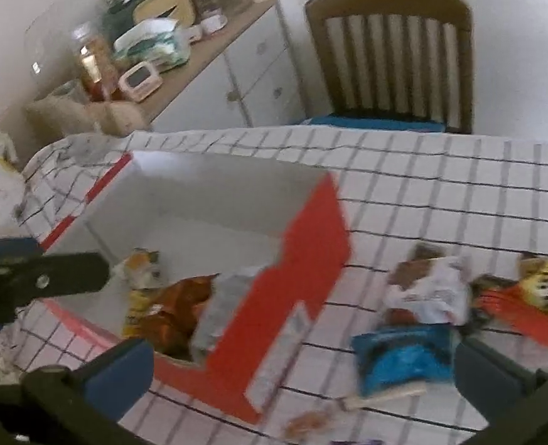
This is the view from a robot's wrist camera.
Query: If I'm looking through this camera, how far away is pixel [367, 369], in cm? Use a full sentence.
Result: Relative to the camera, pixel [367, 369] sits at a depth of 34.6 centimeters.
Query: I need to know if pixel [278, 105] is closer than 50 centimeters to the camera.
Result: no
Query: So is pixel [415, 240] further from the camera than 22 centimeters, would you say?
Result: yes
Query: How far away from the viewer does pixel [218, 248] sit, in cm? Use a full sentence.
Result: Looking through the camera, pixel [218, 248] is about 52.6 centimeters away.
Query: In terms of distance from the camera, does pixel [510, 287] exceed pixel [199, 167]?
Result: no
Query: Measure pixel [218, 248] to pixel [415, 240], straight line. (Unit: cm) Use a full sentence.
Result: The distance separating pixel [218, 248] and pixel [415, 240] is roughly 21.7 centimeters.
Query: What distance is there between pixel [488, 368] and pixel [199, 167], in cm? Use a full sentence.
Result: The 3D distance between pixel [488, 368] and pixel [199, 167] comes to 43.1 centimeters.
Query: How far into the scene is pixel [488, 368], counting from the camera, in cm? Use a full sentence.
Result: Seen from the camera, pixel [488, 368] lies at a depth of 9.8 centimeters.
